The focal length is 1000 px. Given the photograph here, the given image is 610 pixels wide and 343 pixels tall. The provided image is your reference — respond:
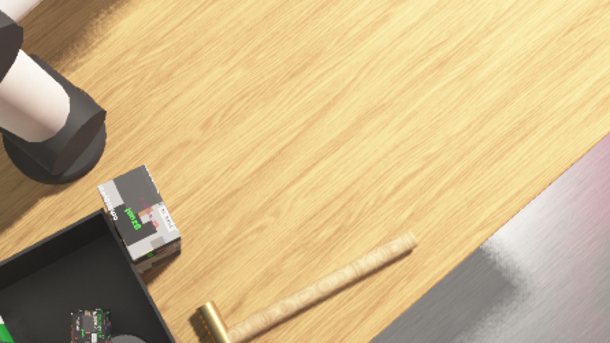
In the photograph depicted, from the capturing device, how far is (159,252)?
4.003 ft

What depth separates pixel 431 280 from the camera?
1.393m

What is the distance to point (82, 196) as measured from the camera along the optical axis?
1357 mm

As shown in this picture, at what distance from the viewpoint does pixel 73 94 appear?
122.8cm
